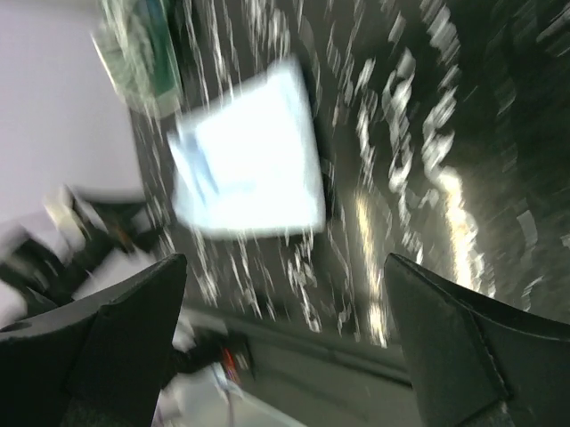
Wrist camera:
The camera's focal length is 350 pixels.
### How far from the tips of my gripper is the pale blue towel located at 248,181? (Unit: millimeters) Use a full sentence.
The straight-line distance between the gripper tips and the pale blue towel located at 248,181 is 348 mm.

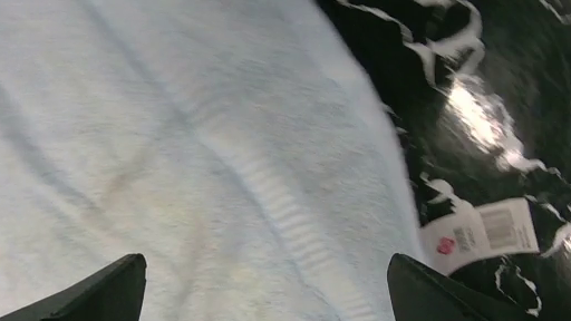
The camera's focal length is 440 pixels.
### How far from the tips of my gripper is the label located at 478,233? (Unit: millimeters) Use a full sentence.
The straight-line distance between the gripper tips and the label located at 478,233 is 119 mm.

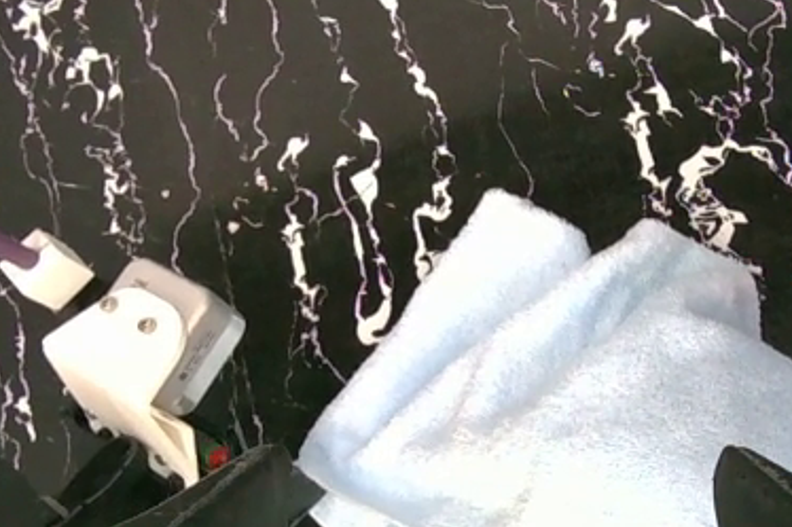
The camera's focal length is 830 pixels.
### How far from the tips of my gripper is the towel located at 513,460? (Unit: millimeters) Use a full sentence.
The straight-line distance between the gripper tips and the towel located at 513,460 is 186 mm.

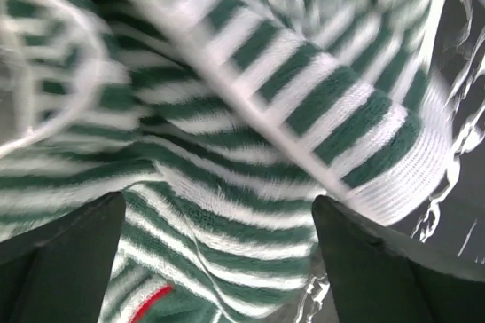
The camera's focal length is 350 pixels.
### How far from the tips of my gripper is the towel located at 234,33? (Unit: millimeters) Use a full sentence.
The straight-line distance between the gripper tips and the towel located at 234,33 is 71 mm.

